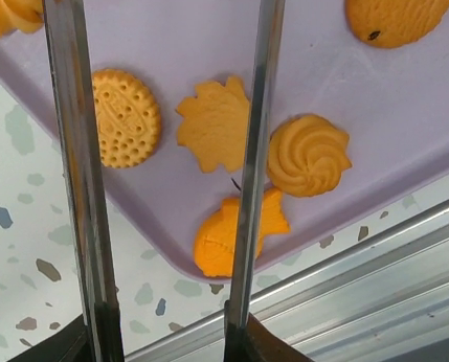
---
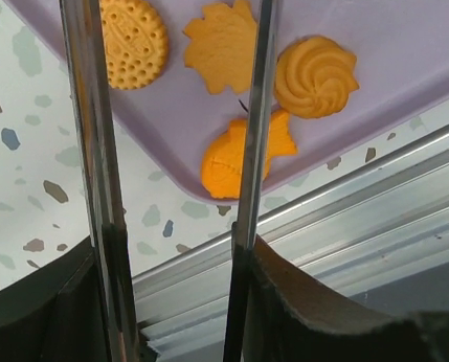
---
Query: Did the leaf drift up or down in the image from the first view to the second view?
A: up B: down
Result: A
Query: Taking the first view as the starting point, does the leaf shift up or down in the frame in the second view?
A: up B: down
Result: A
